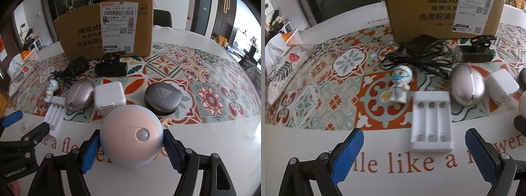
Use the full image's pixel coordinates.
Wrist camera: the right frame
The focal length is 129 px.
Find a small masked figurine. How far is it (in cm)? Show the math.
Position in the image: (400, 85)
Opposite edges: (397, 102), (404, 65)
Apparent size = √((404 − 397)² + (102 − 65)²) = 38 px
Real size ≈ 5.0 cm
Distance from the camera = focal length × real size ÷ apparent size = 129 × 5.0 ÷ 38 = 17.0 cm
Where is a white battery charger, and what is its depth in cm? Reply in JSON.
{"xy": [431, 121], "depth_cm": 15.4}
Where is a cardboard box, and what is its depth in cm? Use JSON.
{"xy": [426, 10], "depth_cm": 19.0}
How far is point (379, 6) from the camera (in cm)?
44.1
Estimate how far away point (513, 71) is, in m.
0.194
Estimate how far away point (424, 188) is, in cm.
11.5
